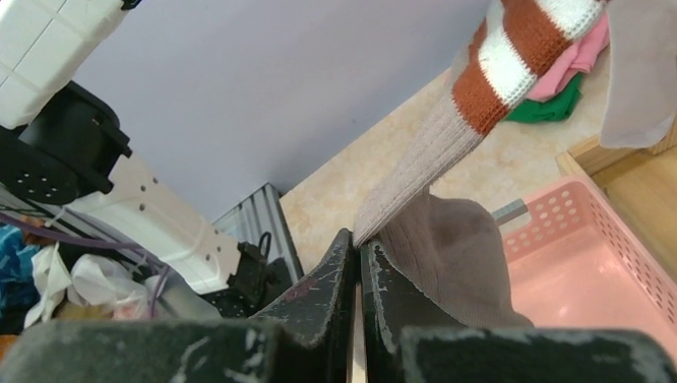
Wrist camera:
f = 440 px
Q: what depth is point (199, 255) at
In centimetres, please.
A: roughly 52.4 centimeters
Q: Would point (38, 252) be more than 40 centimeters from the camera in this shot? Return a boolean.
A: true
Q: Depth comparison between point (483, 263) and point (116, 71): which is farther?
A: point (116, 71)
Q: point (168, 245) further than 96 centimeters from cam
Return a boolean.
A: false
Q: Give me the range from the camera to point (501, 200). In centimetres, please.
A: roughly 57.0 centimeters
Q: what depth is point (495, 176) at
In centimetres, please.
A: roughly 59.6 centimeters
